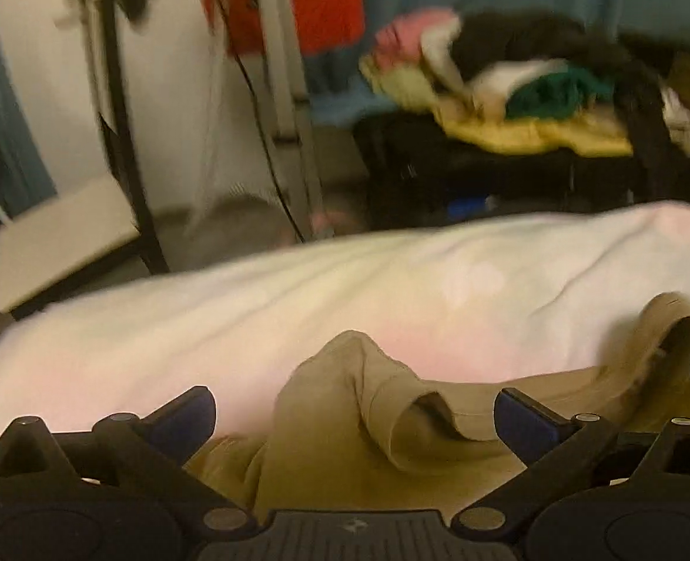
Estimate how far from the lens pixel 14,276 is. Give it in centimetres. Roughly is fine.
72 cm

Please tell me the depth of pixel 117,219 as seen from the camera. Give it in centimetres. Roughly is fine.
84 cm

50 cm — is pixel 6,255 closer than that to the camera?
No

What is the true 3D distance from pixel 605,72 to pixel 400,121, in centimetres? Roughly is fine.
49 cm

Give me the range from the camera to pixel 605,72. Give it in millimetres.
776 mm

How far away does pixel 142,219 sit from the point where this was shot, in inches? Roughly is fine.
33 in

